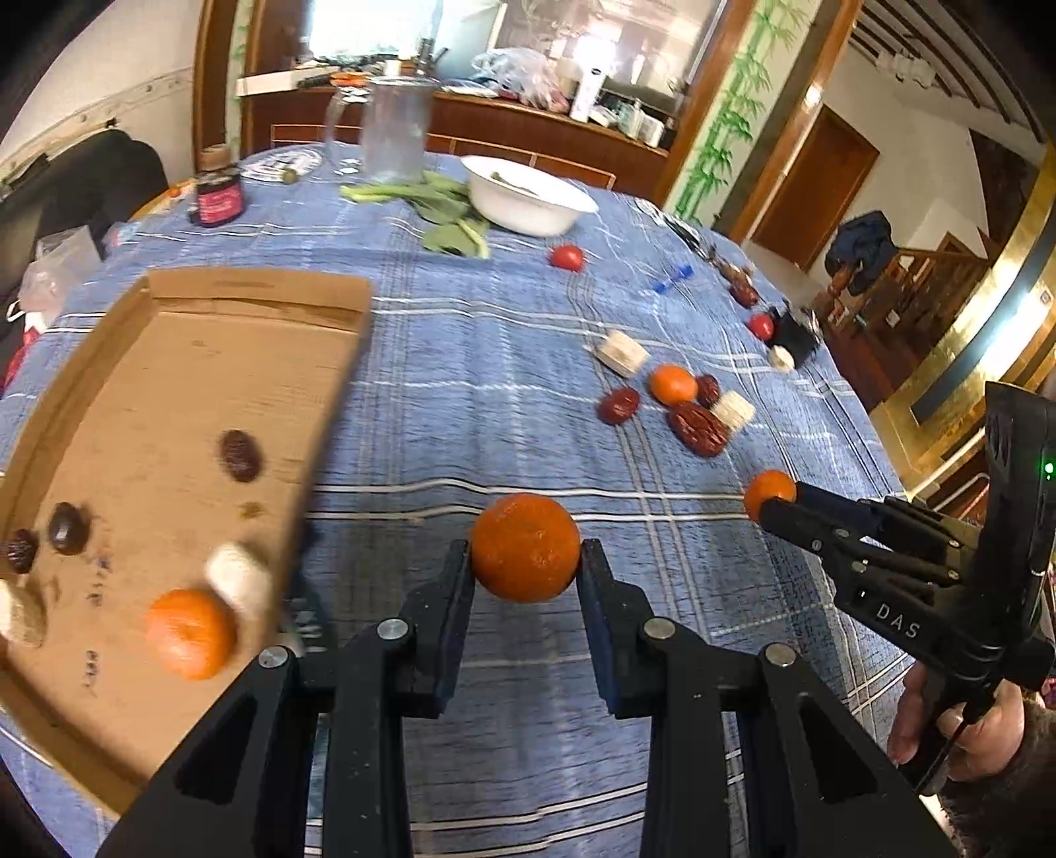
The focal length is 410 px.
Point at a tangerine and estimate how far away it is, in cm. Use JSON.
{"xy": [525, 547], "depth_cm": 10.6}
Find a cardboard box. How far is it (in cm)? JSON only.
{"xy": [258, 290], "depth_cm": 21.1}
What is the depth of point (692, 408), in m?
0.254
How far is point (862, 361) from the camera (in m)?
2.104
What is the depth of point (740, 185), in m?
0.852
